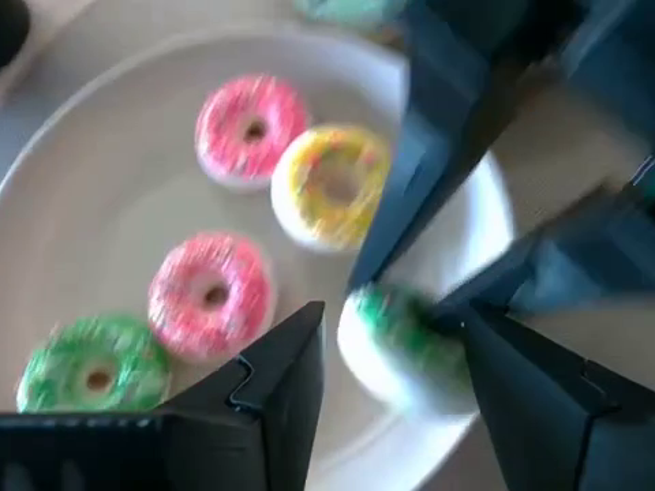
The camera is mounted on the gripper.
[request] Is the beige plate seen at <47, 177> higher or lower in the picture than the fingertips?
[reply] higher
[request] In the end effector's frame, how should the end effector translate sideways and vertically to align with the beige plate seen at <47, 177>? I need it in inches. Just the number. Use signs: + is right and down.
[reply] (-5.7, -0.8)
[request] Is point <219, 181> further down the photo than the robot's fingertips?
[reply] no
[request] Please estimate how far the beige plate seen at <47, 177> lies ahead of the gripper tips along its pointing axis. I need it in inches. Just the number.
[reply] 3.5
